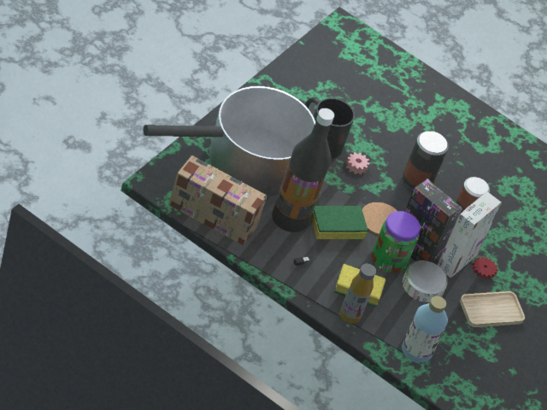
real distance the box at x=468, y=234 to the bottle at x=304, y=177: 34 cm
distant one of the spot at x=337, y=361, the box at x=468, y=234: the spot at x=337, y=361
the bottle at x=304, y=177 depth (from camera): 391 cm
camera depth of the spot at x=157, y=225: 482 cm
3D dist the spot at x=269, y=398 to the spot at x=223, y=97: 177 cm
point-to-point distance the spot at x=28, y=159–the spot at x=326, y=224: 110 cm
